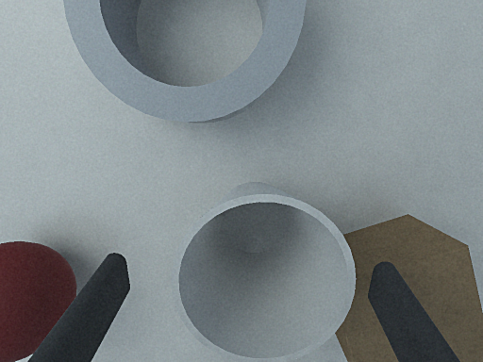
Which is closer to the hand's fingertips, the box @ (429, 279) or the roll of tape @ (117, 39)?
the box

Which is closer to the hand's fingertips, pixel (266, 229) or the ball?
pixel (266, 229)

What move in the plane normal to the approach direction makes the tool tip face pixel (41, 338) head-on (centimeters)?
left 11.1 cm, down 4.9 cm

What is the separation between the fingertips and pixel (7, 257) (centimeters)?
13.0 cm

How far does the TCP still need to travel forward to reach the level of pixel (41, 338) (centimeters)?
0.5 cm

